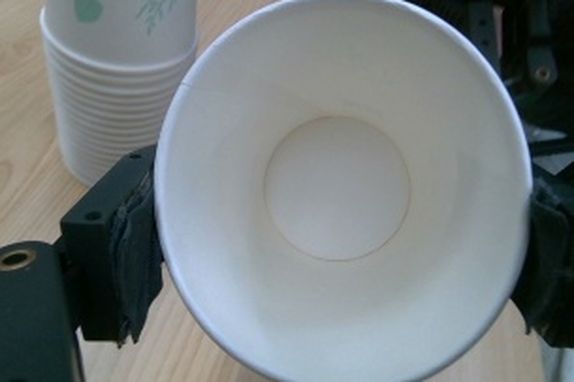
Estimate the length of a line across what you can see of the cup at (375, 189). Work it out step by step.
Real span ≈ 7.4 cm
Edges: (155, 189), (529, 189)
Span in pixels = 529 - 155 = 374 px
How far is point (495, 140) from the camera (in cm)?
8.4
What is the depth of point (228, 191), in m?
0.100
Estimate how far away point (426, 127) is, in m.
0.097
